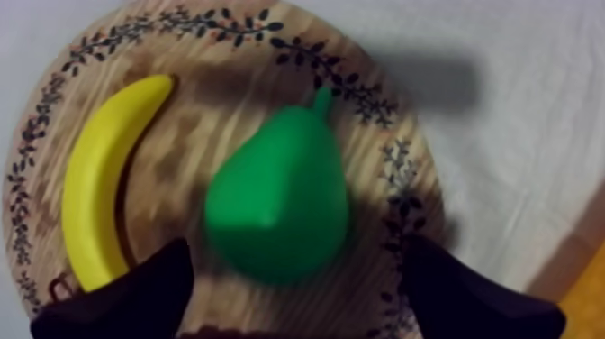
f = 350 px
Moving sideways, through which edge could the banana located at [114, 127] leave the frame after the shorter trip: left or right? Left
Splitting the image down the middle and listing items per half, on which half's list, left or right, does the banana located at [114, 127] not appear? Right
